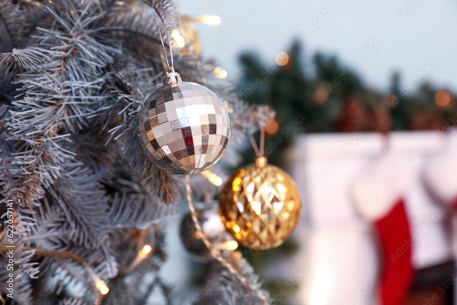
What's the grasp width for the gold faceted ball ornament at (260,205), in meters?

roughly 0.07 m

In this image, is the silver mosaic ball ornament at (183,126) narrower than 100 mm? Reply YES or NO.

YES

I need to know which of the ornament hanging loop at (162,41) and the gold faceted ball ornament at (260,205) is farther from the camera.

the gold faceted ball ornament

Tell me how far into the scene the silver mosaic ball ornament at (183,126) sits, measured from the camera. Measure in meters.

roughly 0.21 m

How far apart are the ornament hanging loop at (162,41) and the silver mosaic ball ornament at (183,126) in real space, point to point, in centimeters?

roughly 6 cm

